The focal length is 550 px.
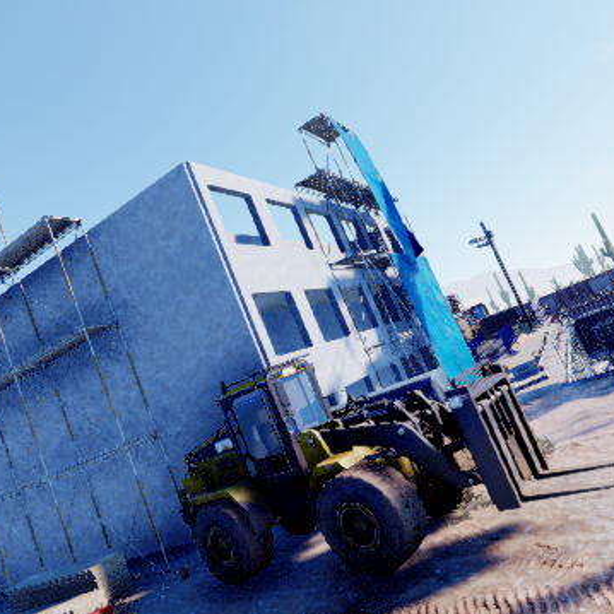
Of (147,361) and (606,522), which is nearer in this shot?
(606,522)

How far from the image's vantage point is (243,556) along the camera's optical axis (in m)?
12.1

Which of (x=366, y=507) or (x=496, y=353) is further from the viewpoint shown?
(x=496, y=353)

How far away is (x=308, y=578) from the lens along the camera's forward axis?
37.6 feet

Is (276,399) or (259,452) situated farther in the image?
(259,452)

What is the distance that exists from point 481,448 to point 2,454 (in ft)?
68.2

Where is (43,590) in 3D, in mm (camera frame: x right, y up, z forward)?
(-8006, -8609, 15725)

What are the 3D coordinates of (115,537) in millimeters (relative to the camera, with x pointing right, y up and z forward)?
(-7207, -8638, 19691)

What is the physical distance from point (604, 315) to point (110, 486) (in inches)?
2362

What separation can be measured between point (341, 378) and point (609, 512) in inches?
465

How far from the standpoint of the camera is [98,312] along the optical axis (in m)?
19.4

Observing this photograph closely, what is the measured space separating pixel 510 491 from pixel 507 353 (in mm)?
33037

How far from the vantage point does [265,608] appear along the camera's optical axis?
10736 mm

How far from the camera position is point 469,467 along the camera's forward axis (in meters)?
12.1

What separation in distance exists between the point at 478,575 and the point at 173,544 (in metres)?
12.7

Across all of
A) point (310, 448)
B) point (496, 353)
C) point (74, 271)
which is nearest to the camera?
point (310, 448)

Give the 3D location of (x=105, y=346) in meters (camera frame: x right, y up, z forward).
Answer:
(-7.46, -1.47, 19.38)

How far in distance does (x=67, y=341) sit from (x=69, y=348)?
183cm

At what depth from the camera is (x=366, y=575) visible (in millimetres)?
10234

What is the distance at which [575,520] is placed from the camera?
9705 mm

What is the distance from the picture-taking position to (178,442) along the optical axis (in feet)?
59.8

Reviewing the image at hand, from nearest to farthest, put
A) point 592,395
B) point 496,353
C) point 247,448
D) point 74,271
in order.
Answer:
point 247,448 → point 592,395 → point 74,271 → point 496,353

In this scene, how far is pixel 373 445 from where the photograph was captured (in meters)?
10.8
